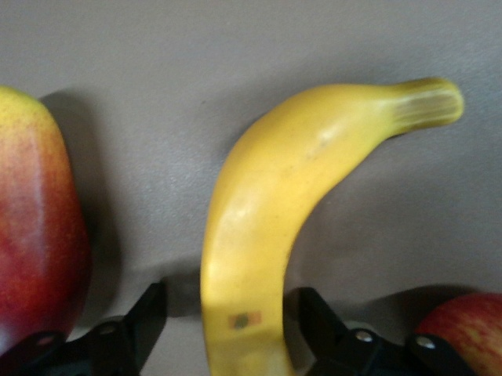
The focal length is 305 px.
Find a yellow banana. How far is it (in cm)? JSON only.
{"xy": [266, 235], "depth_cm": 10.2}
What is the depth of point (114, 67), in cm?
13.9
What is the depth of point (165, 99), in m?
0.138
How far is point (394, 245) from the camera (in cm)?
13.4
